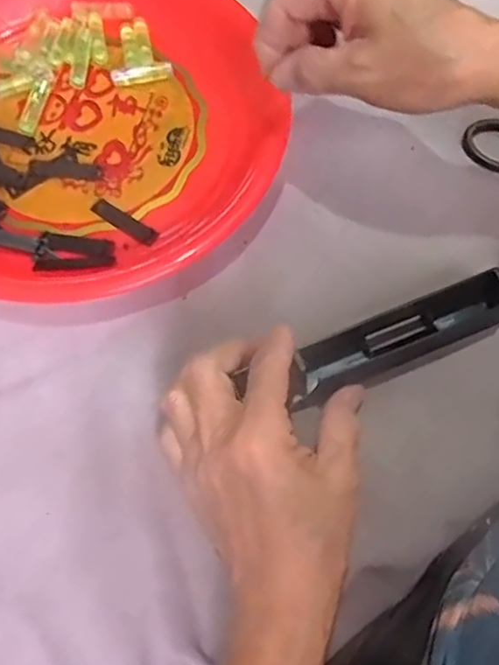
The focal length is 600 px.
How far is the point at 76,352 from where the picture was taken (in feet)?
1.182

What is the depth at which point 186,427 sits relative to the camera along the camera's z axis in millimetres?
303

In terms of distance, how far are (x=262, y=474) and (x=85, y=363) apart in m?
0.141

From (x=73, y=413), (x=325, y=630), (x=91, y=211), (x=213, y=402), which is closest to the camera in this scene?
(x=325, y=630)

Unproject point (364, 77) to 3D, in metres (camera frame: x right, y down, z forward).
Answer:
(0.057, -0.124, 0.296)

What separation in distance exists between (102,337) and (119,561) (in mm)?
125

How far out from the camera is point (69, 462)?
0.338 metres

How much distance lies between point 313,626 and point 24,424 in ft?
0.633

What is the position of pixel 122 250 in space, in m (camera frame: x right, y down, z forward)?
(-0.074, -0.048, 0.381)

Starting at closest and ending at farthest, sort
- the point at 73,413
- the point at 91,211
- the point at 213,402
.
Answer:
the point at 213,402 → the point at 73,413 → the point at 91,211

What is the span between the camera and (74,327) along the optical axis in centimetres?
36.6

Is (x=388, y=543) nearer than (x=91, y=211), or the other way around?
(x=388, y=543)

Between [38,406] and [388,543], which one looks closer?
[388,543]

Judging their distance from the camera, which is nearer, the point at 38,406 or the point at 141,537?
the point at 141,537

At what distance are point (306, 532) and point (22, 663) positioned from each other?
15.6 cm

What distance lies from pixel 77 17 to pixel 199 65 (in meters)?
0.092

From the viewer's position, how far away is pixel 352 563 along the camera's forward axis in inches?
11.89

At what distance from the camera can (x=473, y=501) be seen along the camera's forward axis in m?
0.318

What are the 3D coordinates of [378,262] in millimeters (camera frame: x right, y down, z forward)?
(81, -42, 369)

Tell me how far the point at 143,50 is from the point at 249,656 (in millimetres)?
383

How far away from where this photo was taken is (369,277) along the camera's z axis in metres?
0.368

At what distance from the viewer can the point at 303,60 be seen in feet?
1.046

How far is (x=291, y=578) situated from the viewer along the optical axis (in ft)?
0.842
